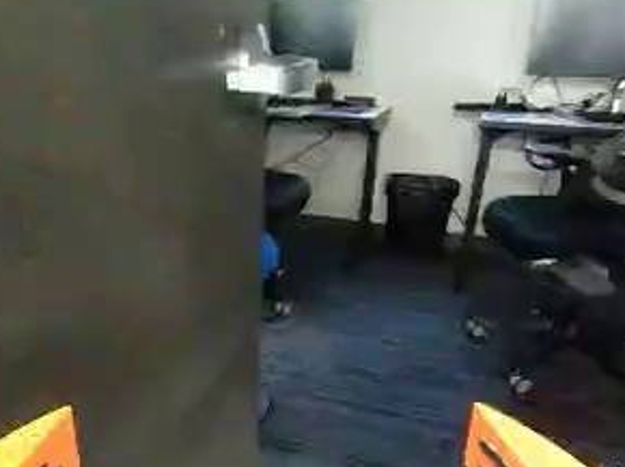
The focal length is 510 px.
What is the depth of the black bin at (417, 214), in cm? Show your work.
Real size ≈ 31.7 cm
Opposite edges: (388, 212), (448, 217)
Apparent size = √((448 - 388)² + (217 - 212)²) = 60 px
Distance = focal length · real size / apparent size = 510 · 31.7 / 60 = 269.4 cm
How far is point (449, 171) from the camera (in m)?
2.850
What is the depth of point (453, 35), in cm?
257.0
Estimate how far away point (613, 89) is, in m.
2.362
